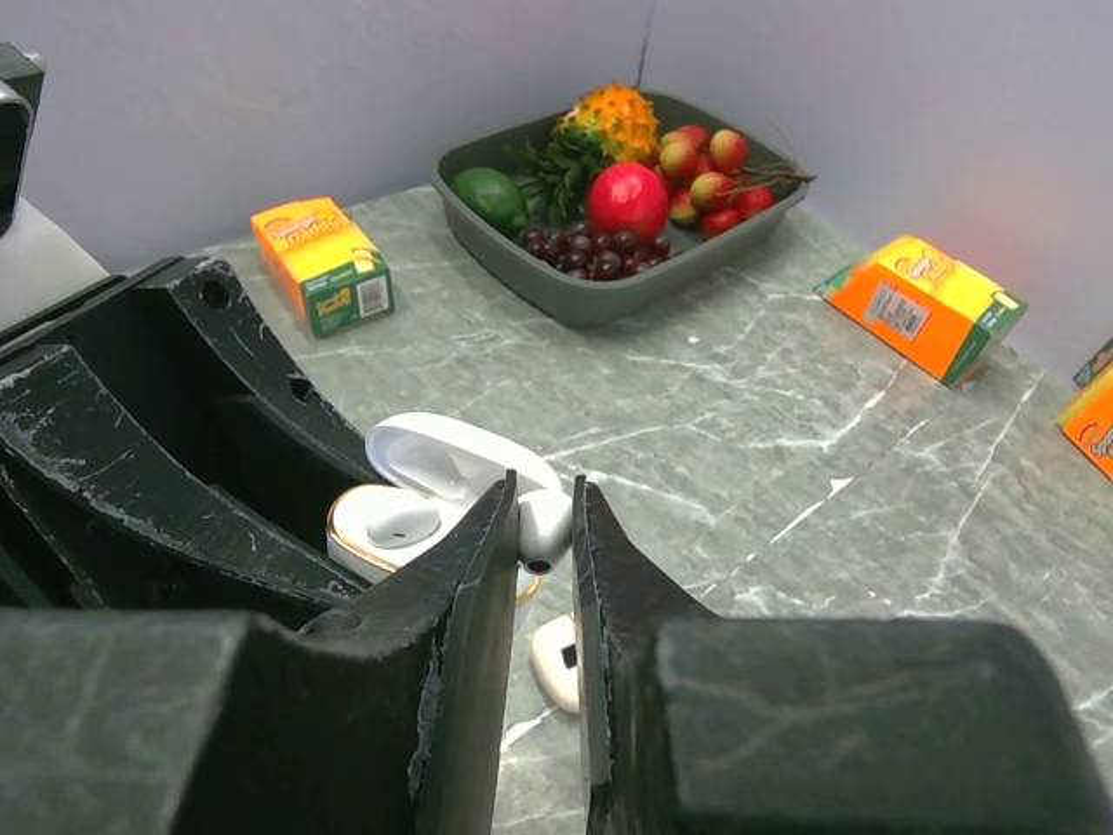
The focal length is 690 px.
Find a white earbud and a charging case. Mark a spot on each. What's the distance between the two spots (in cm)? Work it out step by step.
White earbud: at (404, 521), depth ≈ 16.7 cm
Charging case: at (446, 460), depth ≈ 17.4 cm
Gap across the image ≈ 1.7 cm
Depth gap = 17.4 - 16.7 = 0.7 cm
Distance = sqrt(gap across the image^2 + depth gap^2) = sqrt(1.7^2 + 0.7^2) = 1.8 cm
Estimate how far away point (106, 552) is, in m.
0.151
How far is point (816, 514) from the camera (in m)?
0.502
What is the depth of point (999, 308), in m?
0.581
